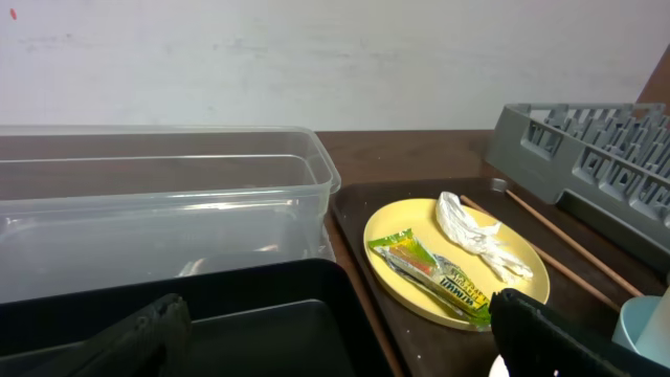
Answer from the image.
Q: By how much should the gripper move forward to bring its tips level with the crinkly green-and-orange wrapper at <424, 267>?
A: It's 0.193 metres.
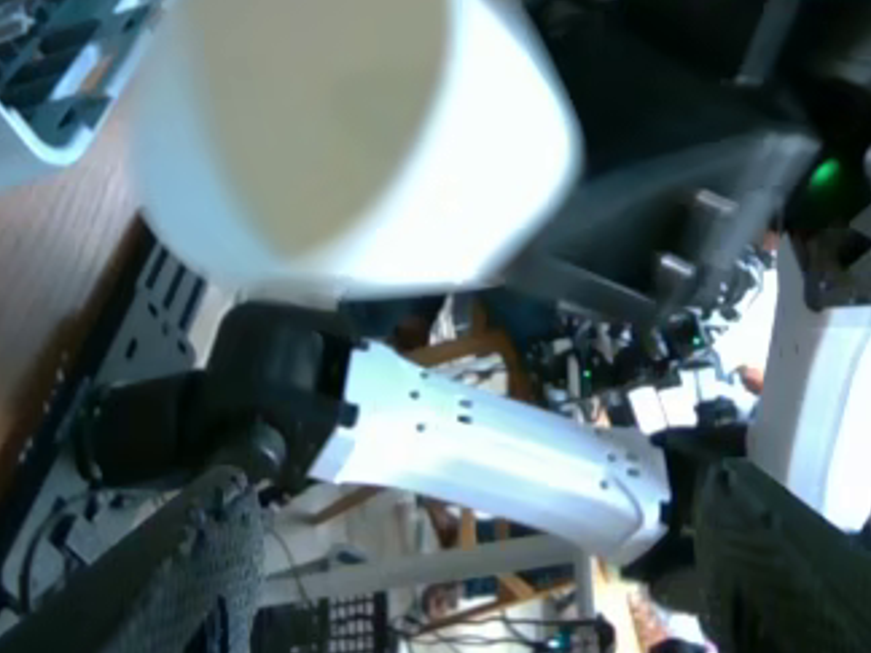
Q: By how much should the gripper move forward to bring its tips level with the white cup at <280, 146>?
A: It's 0.066 metres.
